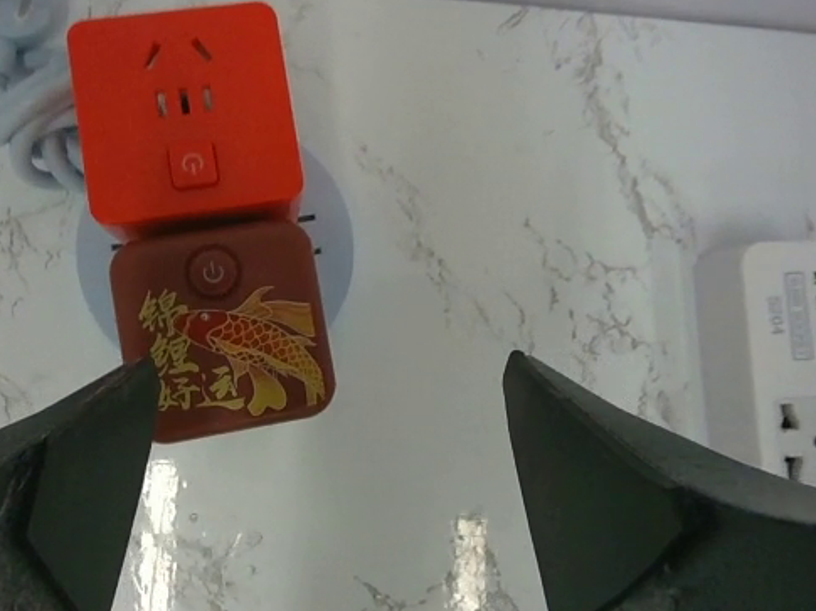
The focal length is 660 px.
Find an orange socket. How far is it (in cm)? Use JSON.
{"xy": [182, 90], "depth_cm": 18.5}
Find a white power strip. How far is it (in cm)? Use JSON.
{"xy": [781, 308], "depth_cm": 25.4}
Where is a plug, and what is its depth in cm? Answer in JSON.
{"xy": [7, 0], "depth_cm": 25.4}
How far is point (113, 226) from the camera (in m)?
0.18
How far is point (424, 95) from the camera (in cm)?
28.4
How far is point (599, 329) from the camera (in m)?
0.28
